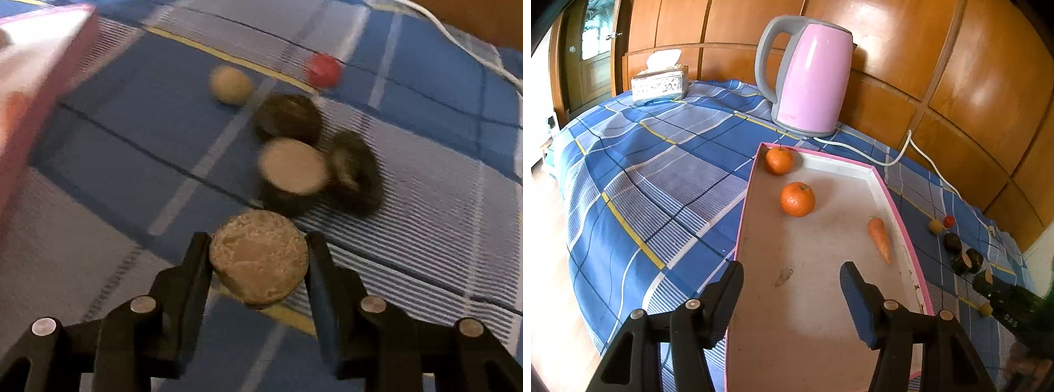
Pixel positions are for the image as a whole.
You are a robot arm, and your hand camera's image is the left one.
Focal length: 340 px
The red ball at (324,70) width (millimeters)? 29 millimeters
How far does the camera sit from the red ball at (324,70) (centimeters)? 23.9 centimeters
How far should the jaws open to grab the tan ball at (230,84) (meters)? 0.032 meters
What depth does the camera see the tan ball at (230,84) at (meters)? 0.220 meters
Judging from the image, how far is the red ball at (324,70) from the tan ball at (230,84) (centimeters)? 7.2 centimeters
